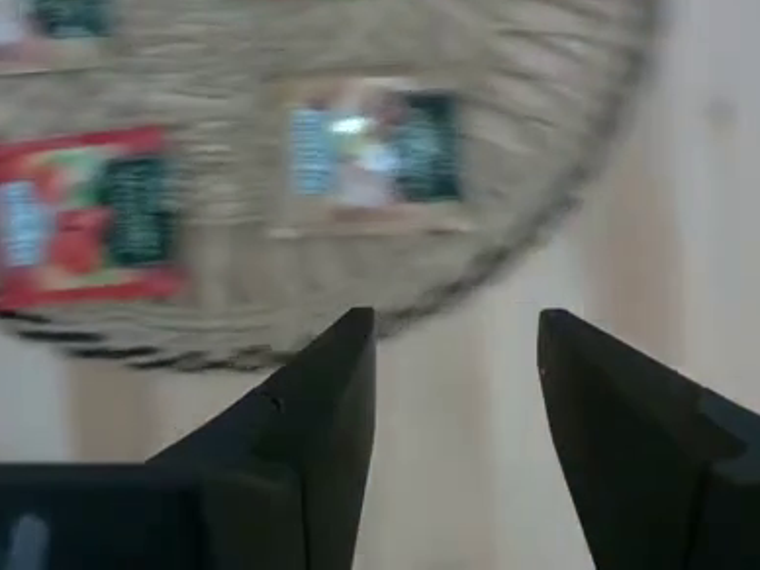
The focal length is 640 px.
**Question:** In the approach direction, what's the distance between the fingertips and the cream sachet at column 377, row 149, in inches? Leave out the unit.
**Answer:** 5.7

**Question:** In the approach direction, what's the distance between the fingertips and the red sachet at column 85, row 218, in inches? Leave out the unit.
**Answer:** 5.6

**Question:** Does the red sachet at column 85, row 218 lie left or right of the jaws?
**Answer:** left

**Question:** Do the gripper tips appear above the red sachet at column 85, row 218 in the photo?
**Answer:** no

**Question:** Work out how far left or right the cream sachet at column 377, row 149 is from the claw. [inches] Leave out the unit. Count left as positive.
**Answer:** 0.7

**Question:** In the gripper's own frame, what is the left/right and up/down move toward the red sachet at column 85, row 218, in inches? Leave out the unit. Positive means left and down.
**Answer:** 5.3, 1.2

